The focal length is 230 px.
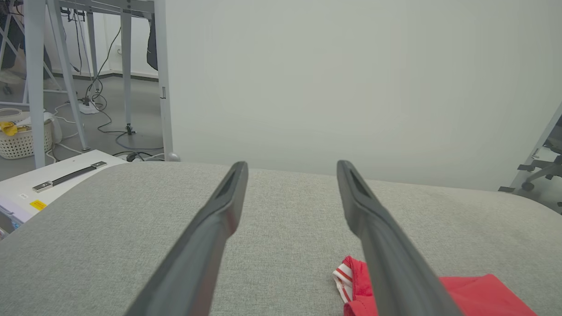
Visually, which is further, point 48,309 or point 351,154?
point 351,154

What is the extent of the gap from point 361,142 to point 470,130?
1.078ft

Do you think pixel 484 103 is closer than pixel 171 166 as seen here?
No

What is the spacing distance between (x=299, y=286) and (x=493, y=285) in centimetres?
22.8

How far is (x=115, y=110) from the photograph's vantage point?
5.306 ft

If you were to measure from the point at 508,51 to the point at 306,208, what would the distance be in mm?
679

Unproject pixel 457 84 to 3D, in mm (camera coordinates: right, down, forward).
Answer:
(468, -194, 570)

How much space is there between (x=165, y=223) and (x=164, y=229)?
0.033ft

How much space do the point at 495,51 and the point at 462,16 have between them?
13.9cm

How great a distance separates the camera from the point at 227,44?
0.493m

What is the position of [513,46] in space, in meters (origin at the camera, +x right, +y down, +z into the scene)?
(0.602, -0.289, 0.531)

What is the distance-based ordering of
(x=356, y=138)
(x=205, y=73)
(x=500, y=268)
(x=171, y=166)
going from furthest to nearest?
1. (x=356, y=138)
2. (x=205, y=73)
3. (x=171, y=166)
4. (x=500, y=268)

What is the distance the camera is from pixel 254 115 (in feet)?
1.874

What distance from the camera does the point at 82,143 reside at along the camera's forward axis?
106.7cm

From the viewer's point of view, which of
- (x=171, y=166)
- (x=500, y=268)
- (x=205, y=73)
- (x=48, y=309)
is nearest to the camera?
(x=48, y=309)

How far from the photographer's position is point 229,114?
0.564m

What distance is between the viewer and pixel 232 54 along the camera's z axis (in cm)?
50.4

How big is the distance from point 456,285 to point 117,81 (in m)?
2.976

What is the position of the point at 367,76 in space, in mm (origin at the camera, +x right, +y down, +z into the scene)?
(215, -203, 548)

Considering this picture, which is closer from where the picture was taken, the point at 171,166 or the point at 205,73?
the point at 171,166

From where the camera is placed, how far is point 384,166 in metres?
0.664

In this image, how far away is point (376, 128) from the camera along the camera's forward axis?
0.609 m

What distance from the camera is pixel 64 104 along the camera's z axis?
157.4 cm
